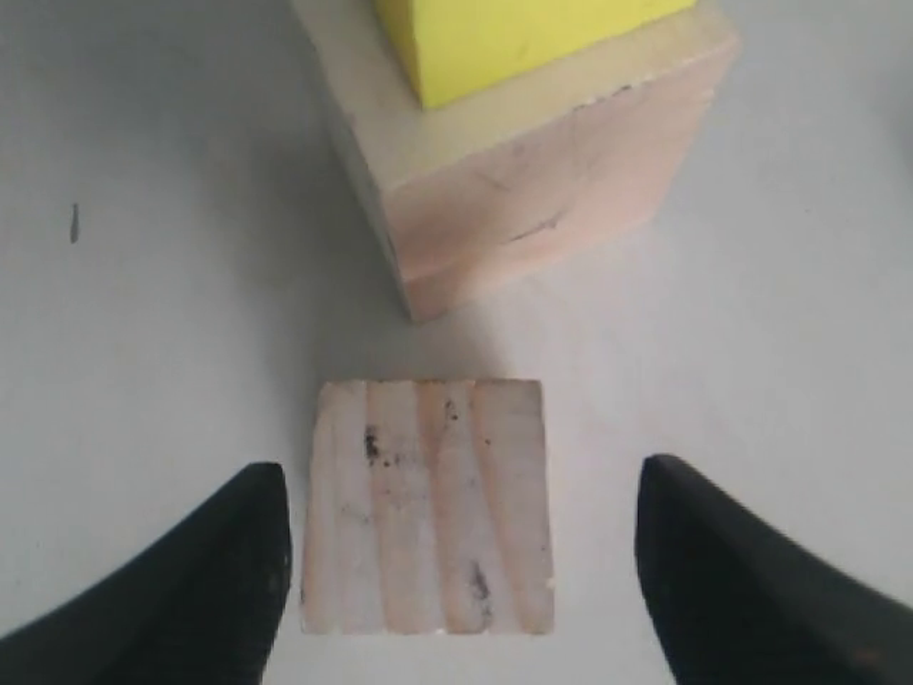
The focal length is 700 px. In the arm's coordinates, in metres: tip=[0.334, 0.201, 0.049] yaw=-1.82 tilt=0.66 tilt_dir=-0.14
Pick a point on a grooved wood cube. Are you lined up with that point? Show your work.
Grooved wood cube: at (430, 505)
Where the gripper would land, going straight down: (468, 515)
Gap right in the picture ≈ -0.008 m
Gap up in the picture ≈ 0.002 m
Picture right, in the arm's axes = (cos(yaw), sin(yaw)) = (cos(-1.82), sin(-1.82)) = (-0.247, -0.969)
Picture up, in the arm's axes = (-sin(yaw), cos(yaw)) = (0.969, -0.247)
Move = gap right · picture right + gap up · picture up = -0.008 · (-0.247, -0.969) + 0.002 · (0.969, -0.247) = (0.004, 0.007) m
New position = tip + move = (0.334, 0.201) + (0.004, 0.007) = (0.338, 0.208) m
Length of the move = √(0.004² + 0.007²) = 0.008 m
Lined up (within 0.02 m)? 0.008 < 0.02, so yes
